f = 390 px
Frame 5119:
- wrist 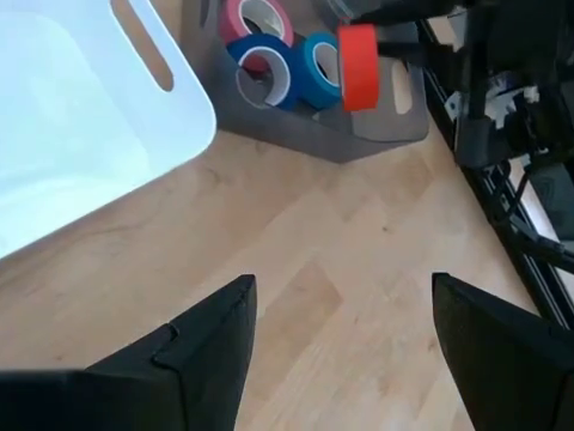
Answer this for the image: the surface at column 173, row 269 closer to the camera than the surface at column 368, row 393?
Yes
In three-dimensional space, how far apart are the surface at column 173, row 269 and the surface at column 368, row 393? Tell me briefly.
My estimate is 19.8 centimeters.
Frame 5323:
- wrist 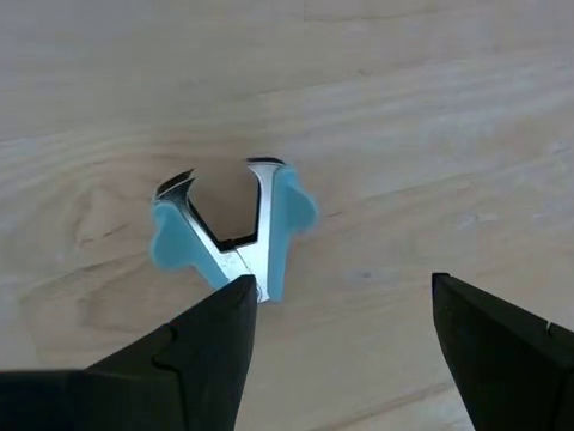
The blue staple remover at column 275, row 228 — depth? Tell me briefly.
Around 12.7 centimeters.
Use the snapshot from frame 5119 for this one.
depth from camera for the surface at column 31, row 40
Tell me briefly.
The depth is 23.4 centimeters.
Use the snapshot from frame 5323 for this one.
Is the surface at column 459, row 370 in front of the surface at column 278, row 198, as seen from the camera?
Yes
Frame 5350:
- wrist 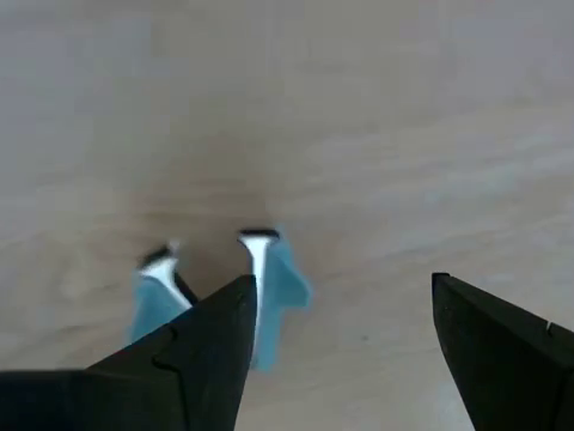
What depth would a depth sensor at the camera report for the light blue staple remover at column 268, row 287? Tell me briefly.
Somewhere near 13.3 centimeters.
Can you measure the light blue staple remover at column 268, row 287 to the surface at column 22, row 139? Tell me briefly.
My estimate is 8.7 centimeters.
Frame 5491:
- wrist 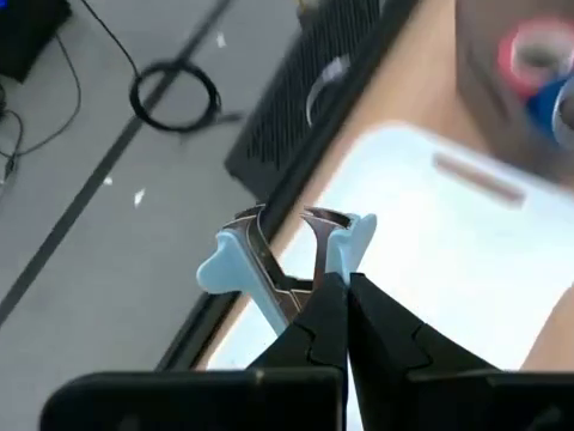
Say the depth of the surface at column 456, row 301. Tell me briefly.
Approximately 25.6 centimeters.
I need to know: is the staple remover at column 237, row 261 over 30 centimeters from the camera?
No
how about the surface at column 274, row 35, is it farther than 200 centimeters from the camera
No
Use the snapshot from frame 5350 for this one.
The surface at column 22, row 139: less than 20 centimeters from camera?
Yes
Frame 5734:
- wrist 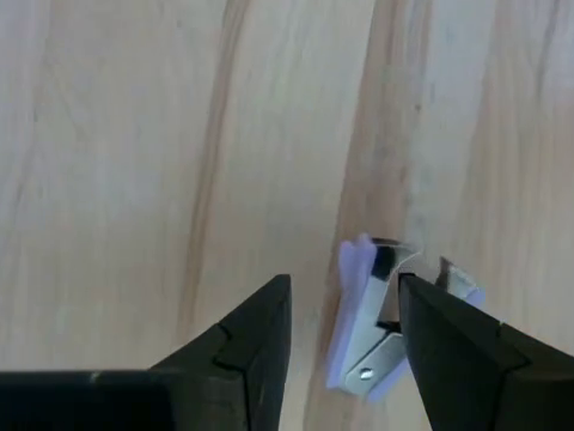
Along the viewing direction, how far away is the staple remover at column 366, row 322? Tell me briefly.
Looks like 12.3 centimeters.
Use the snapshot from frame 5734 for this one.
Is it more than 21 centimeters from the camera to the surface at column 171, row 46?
No
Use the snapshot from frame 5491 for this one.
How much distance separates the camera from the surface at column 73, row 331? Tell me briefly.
Close to 131.9 centimeters.
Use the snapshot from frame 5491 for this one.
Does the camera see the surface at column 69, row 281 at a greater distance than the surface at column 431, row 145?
Yes
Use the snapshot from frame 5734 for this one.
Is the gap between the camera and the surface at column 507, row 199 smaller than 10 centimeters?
No
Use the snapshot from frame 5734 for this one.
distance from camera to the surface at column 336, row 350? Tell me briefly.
12.9 centimeters from the camera.
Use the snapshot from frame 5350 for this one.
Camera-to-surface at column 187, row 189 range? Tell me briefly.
Looks like 12.8 centimeters.
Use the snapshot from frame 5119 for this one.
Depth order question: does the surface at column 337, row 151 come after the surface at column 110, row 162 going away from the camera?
Yes
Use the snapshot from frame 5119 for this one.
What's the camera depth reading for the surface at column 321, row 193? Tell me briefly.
Depth: 34.6 centimeters.
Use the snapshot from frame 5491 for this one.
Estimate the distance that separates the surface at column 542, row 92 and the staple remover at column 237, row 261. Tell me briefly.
24.1 centimeters
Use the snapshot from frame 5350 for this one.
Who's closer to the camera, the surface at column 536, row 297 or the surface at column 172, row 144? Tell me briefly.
the surface at column 172, row 144
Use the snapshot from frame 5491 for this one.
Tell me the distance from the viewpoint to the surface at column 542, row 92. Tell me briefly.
Close to 24.8 centimeters.
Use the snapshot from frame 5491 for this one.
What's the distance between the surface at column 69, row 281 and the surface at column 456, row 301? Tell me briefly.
It comes to 144.1 centimeters.
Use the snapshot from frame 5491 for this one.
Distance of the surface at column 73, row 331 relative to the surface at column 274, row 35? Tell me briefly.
About 128.3 centimeters, straight-line.
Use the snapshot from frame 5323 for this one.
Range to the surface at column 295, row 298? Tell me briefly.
Estimated at 15.4 centimeters.
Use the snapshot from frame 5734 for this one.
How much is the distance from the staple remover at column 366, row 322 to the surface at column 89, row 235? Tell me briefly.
I get 8.9 centimeters.
